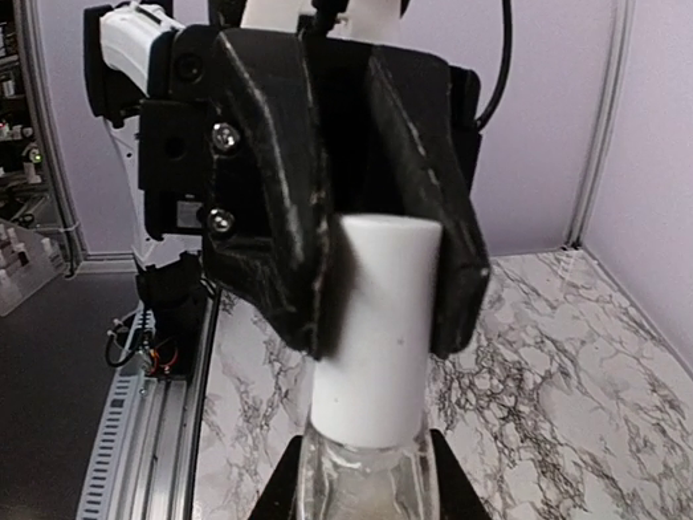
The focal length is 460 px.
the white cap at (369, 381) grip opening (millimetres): 14
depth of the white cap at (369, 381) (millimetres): 58
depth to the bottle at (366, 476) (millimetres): 62
